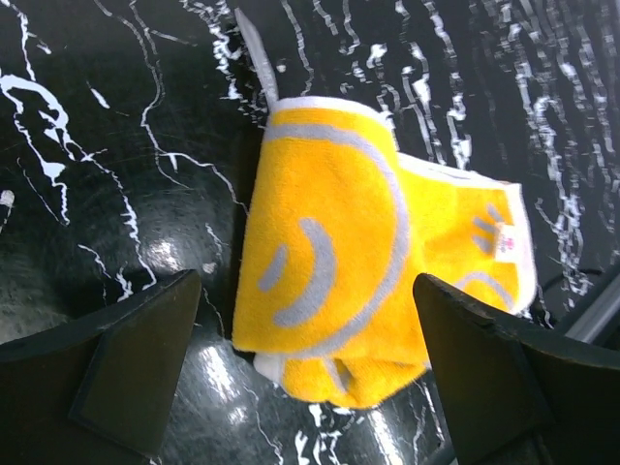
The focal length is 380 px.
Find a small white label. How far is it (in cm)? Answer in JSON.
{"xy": [507, 237], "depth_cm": 30.5}
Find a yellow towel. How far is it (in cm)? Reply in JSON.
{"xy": [354, 217], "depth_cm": 18.4}
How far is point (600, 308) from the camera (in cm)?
42.5
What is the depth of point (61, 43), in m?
0.17
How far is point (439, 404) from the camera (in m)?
0.28
